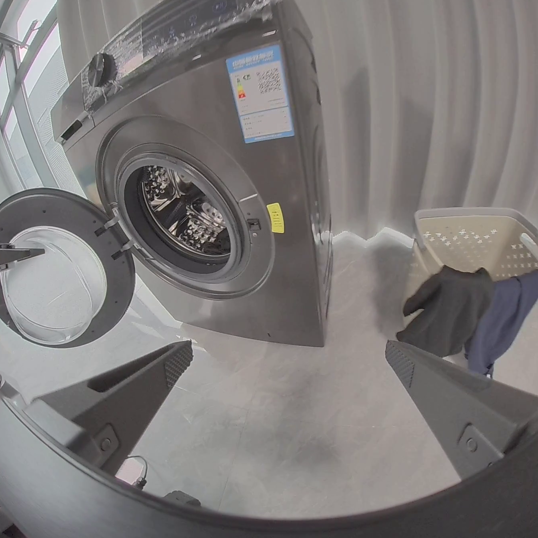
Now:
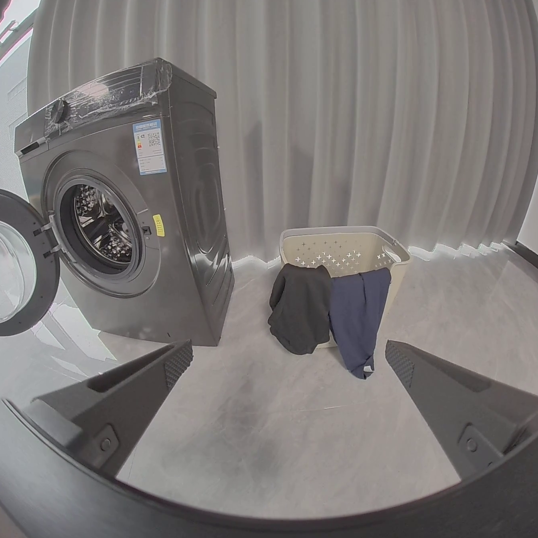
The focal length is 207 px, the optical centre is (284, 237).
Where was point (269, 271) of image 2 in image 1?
[369, 250]
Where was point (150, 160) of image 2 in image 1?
[263, 117]
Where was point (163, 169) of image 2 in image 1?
[288, 131]
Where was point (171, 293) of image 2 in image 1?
[281, 297]
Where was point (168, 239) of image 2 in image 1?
[288, 233]
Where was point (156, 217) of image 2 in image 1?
[272, 207]
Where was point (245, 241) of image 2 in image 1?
[342, 214]
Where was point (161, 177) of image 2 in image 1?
[284, 145]
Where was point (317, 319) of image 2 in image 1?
[463, 331]
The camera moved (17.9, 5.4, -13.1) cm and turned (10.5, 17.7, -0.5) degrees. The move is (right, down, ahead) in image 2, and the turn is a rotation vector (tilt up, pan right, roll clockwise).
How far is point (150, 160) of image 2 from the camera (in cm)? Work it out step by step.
In image 1: (263, 117)
Lens distortion: too large to triangulate
Depth: about 36.9 cm
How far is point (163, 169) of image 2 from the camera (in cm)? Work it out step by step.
In image 1: (288, 131)
Lens distortion: too large to triangulate
Depth: about 38.0 cm
